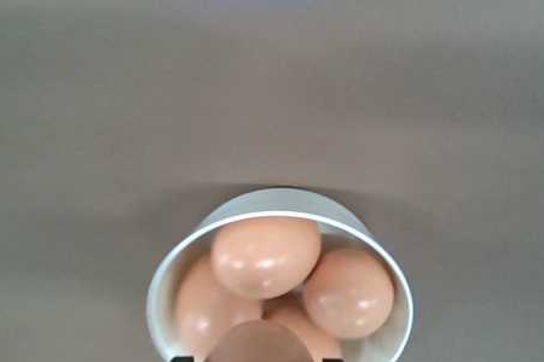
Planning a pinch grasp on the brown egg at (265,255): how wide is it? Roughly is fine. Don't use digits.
Five centimetres.
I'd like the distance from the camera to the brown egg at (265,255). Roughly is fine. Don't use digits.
Twenty centimetres.
